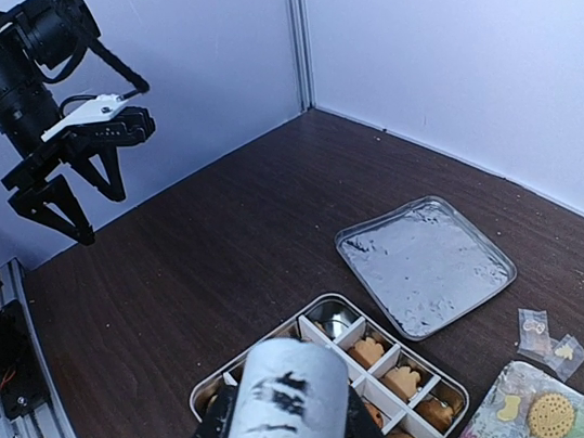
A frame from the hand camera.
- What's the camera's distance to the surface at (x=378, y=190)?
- 0.572 meters
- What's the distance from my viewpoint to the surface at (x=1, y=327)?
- 0.341 meters
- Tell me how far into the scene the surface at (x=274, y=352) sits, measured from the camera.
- 0.071 meters
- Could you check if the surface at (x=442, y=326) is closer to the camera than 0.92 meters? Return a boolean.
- True
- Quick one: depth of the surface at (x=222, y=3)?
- 0.600 meters
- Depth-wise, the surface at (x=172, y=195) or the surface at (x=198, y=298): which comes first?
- The surface at (x=198, y=298)
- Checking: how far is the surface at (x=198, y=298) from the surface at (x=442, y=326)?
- 0.292 meters
